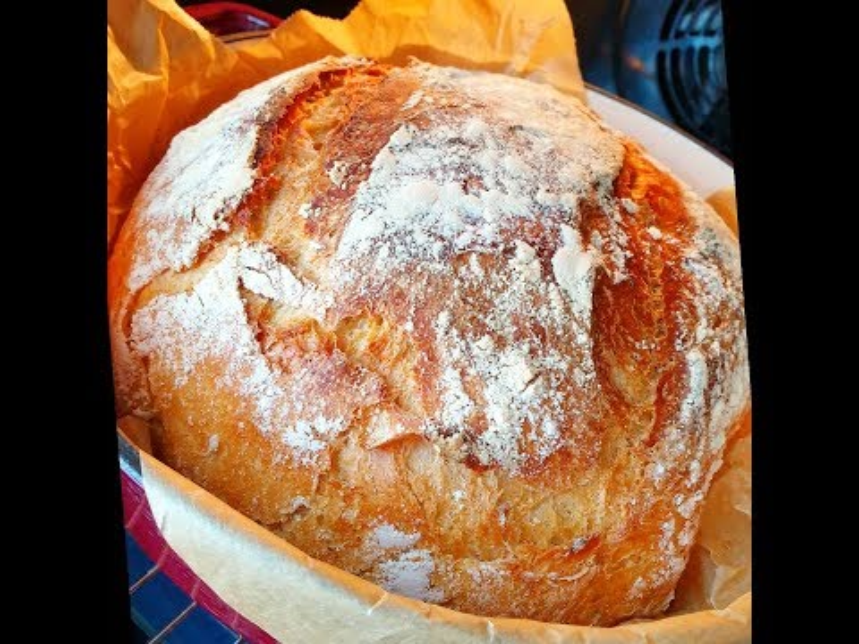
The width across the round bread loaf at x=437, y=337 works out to 22.5 centimeters.
